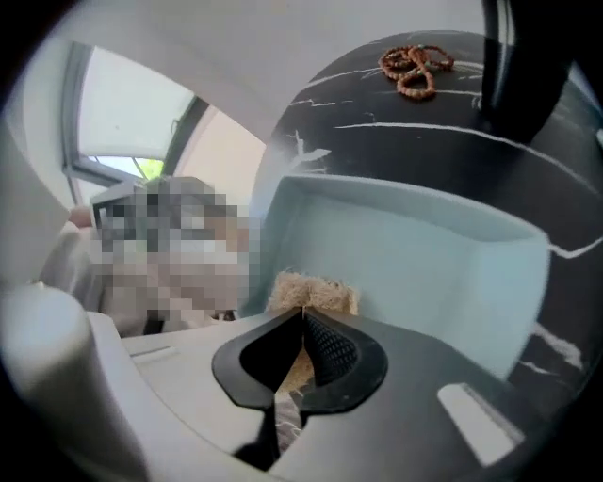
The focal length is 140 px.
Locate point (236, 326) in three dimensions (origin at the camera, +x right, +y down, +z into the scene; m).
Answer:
(-0.037, 0.050, 0.069)

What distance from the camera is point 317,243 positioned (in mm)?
132

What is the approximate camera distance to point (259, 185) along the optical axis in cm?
22.3

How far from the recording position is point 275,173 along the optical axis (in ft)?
0.662

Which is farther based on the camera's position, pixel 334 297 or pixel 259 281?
pixel 259 281

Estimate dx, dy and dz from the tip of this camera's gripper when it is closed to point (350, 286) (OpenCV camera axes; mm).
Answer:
(45, -14, 2)

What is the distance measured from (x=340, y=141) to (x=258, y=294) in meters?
0.198

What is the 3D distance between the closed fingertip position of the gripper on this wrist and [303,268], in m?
0.038

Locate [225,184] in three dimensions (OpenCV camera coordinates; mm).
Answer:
(-658, -462, 1081)

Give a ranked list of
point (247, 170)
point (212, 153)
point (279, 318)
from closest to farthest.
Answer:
point (279, 318)
point (212, 153)
point (247, 170)

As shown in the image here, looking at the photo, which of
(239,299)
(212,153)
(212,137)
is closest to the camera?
(239,299)

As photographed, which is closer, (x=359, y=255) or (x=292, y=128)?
(x=359, y=255)

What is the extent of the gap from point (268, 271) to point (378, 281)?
110 mm

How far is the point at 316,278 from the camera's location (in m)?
0.127

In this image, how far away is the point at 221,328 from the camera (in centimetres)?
6.3

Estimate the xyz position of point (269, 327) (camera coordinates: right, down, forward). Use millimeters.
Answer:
(-19, 52, 74)

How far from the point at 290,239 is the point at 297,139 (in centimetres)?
15.4

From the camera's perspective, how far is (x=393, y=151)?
10.6 cm

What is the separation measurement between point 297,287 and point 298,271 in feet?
0.058

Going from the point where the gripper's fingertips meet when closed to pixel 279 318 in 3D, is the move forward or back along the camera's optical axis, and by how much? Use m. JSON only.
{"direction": "back", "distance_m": 0.019}

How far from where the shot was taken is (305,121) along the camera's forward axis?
0.188 meters

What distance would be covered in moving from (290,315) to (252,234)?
8.2 centimetres

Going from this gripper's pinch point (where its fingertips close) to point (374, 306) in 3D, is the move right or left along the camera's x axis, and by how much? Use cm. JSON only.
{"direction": "right", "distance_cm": 5.9}

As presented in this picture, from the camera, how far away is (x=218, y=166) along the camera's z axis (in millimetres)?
921

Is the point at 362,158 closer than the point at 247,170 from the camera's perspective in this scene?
Yes

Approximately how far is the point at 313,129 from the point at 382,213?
0.525ft

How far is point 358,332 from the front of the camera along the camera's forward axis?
6.3 centimetres
